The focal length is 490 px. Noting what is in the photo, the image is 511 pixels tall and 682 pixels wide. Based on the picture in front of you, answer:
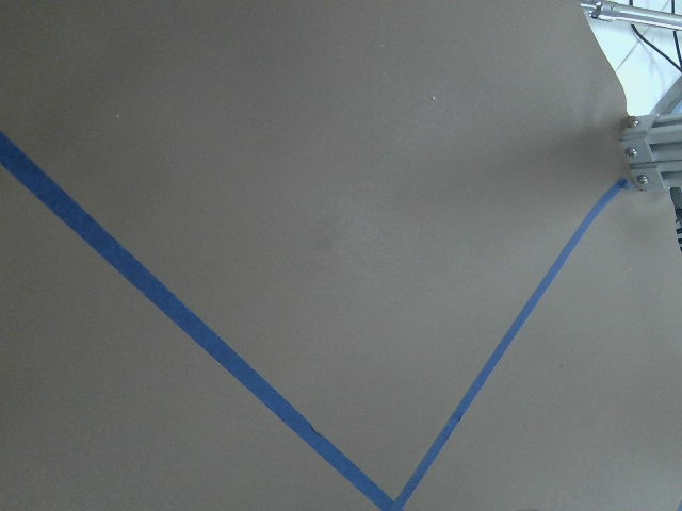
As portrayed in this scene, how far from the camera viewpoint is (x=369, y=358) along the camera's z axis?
0.332 meters

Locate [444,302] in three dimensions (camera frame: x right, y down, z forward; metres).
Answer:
(0.076, 0.033, 0.364)

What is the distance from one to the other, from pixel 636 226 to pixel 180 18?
448 mm

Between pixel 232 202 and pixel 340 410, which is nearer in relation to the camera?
pixel 232 202

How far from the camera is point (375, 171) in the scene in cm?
32.3

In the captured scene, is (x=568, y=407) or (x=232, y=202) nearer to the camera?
(x=232, y=202)

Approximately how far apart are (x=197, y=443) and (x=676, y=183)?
1.507 ft

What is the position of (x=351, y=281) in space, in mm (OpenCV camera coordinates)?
(7, 16, 320)

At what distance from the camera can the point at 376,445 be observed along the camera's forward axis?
0.341 meters

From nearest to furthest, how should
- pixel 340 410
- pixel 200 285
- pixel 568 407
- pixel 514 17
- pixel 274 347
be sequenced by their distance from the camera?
pixel 200 285 < pixel 274 347 < pixel 340 410 < pixel 514 17 < pixel 568 407

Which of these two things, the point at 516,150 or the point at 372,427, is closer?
the point at 372,427

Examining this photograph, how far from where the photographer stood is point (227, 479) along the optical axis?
0.943 ft

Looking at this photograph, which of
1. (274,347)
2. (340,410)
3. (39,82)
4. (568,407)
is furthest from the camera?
(568,407)

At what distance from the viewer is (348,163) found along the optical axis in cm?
31.2

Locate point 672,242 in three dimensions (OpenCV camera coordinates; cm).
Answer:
(35.3, -1.6, 52.4)

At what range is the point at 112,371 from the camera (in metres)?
0.251

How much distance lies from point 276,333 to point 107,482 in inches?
4.57

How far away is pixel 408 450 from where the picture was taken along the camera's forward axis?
356 mm

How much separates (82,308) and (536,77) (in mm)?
363

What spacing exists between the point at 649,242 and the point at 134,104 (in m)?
0.490

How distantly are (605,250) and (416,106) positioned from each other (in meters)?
0.252

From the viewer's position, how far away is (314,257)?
1.001 ft

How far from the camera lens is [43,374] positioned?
0.236 m
